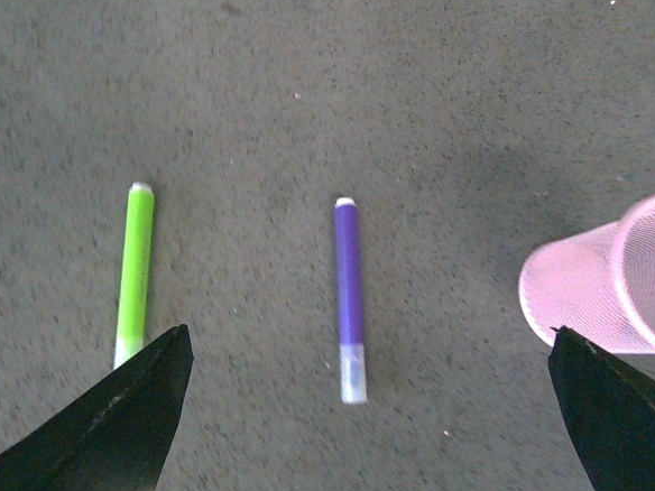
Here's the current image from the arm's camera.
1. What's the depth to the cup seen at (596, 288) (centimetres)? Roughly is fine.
The camera is 24 cm from the cup seen at (596, 288).
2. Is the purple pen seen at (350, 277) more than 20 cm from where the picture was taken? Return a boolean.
True
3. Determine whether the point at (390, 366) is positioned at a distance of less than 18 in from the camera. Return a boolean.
True
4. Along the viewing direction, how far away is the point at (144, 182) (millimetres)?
I'd estimate 297 mm.
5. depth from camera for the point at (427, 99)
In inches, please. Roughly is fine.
It's about 14 in away.
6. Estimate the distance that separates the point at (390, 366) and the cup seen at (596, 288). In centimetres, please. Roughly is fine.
My estimate is 13 cm.
